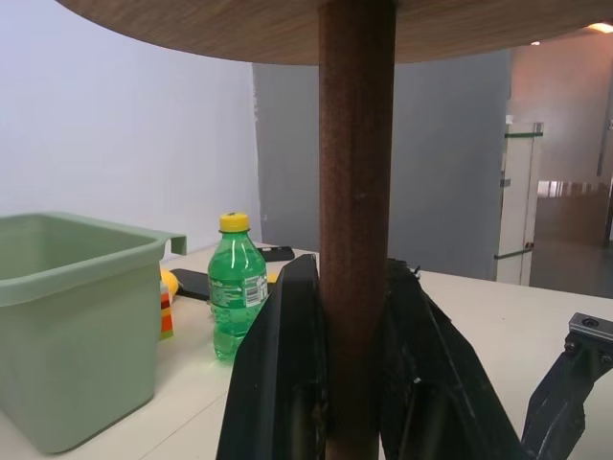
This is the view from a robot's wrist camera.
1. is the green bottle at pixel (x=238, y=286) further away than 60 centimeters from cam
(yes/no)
no
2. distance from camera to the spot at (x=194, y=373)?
38.4 centimeters
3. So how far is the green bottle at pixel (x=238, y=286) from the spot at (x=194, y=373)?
10.2 centimeters
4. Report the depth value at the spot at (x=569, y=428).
17.6 centimeters
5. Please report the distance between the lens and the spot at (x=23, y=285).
23.4 centimeters
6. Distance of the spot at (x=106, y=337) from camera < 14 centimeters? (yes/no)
no
